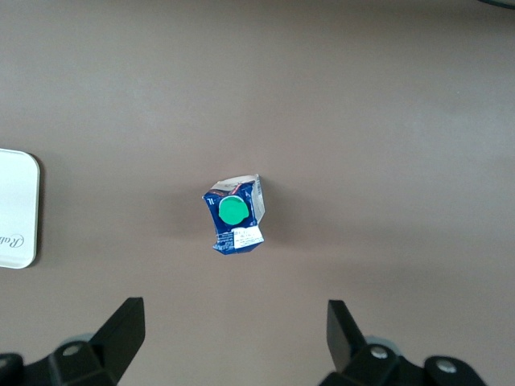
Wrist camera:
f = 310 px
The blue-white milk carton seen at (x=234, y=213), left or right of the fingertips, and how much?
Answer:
0.017m left, approximately.
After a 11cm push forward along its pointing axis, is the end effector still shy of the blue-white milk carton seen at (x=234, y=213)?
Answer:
yes
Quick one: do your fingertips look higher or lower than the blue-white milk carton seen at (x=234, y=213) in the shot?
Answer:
In the shot, the fingertips appear lower than the blue-white milk carton seen at (x=234, y=213).
